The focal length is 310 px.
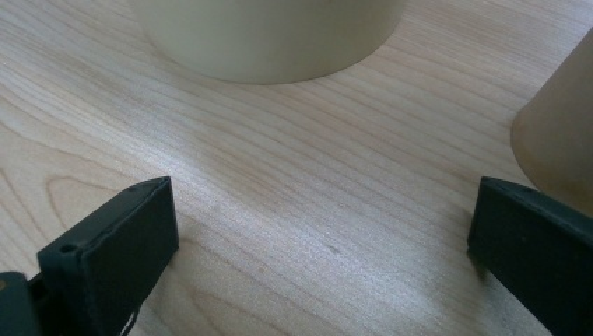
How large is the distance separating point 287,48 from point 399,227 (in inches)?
2.93

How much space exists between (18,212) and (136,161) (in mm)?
41

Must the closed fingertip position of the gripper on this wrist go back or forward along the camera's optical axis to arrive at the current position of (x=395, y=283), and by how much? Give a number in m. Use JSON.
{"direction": "back", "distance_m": 0.020}

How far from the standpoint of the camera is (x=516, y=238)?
2.75 inches

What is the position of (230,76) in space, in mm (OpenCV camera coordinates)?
(-27, -38, 125)

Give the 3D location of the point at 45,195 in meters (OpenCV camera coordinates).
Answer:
(-0.089, 0.010, 0.107)

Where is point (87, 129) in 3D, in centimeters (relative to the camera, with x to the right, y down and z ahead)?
(-8.2, -1.5, 11.9)

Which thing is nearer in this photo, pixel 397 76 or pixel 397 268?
pixel 397 268

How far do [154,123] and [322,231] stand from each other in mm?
77

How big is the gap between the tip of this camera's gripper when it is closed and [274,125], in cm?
2.9

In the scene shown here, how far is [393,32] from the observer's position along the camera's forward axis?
140mm

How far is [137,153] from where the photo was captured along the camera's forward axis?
4.47 inches

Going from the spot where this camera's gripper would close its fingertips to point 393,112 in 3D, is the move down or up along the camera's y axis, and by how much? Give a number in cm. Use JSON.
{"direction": "up", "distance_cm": 2.8}

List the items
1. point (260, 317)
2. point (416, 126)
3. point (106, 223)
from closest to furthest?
1. point (106, 223)
2. point (260, 317)
3. point (416, 126)

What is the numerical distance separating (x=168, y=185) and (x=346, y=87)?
3.17 inches

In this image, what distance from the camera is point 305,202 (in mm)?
104

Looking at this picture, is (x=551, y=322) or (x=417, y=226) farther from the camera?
(x=417, y=226)

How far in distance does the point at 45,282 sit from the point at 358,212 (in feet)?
0.269

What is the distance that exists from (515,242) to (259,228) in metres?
0.070

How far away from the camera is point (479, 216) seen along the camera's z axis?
0.265 ft

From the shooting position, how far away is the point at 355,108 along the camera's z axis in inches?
4.77

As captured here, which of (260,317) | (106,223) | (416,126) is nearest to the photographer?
(106,223)

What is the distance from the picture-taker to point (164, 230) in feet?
0.258

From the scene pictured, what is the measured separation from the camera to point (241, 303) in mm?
91

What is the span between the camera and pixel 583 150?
0.280 ft

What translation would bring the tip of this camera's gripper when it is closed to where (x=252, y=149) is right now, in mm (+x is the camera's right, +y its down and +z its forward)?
(-25, -14, 1)

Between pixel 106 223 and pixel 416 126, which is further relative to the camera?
pixel 416 126
